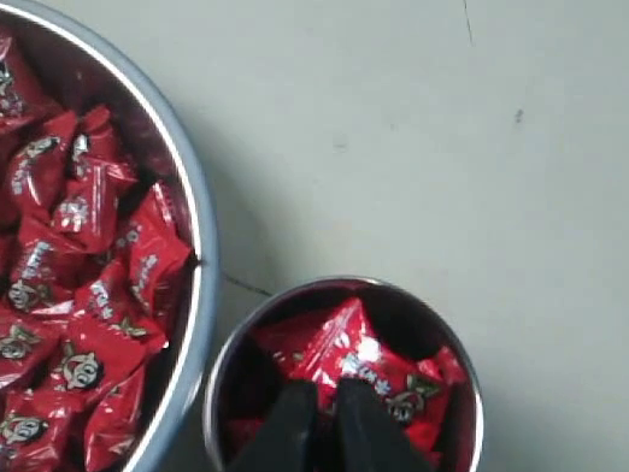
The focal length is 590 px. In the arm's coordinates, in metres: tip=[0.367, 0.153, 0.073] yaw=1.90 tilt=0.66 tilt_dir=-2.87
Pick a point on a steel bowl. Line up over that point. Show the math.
Steel bowl: pixel (84, 71)
Going straight down, the gripper lands at: (310, 432)
Error right in the picture: about -0.089 m
Error up in the picture: about 0.127 m
Picture right, in the arm's axes = (cos(yaw), sin(yaw)) = (cos(1.90), sin(1.90)) = (-0.323, 0.946)
Picture up, in the arm's axes = (-sin(yaw), cos(yaw)) = (-0.946, -0.323)
Move = error right * picture right + error up * picture up = -0.089 * (-0.323, 0.946) + 0.127 * (-0.946, -0.323) = (-0.091, -0.125) m
Target = tip + move = (0.367, 0.153) + (-0.091, -0.125) = (0.276, 0.028) m
Distance to move = sqrt((-0.091)^2 + (-0.125)^2) = 0.155 m
Already lined up (within 0.02 m)? 0.155 >= 0.02, so no
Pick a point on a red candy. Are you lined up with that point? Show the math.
Red candy: pixel (28, 438)
Going straight down, the gripper lands at: (310, 432)
Error right in the picture: about -0.087 m
Error up in the picture: about -0.004 m
Picture right, in the arm's axes = (cos(yaw), sin(yaw)) = (cos(1.90), sin(1.90)) = (-0.323, 0.946)
Picture up, in the arm's axes = (-sin(yaw), cos(yaw)) = (-0.946, -0.323)
Move = error right * picture right + error up * picture up = -0.087 * (-0.323, 0.946) + (-0.004) * (-0.946, -0.323) = (0.032, -0.081) m
Target = tip + move = (0.367, 0.153) + (0.032, -0.081) = (0.399, 0.072) m
Distance to move = sqrt(0.032^2 + (-0.081)^2) = 0.087 m
Lined up (within 0.02 m)? 0.087 >= 0.02, so no
